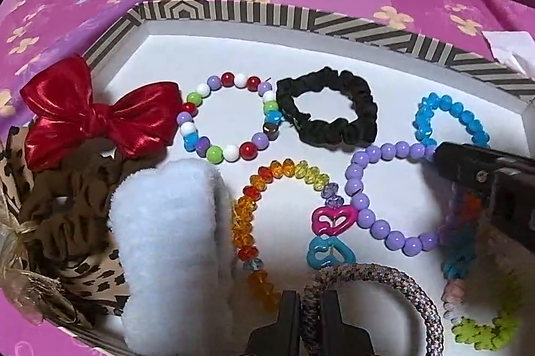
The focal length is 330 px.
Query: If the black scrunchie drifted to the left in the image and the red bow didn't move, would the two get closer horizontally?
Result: Yes
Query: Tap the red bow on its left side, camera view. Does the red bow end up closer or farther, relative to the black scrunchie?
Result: Closer
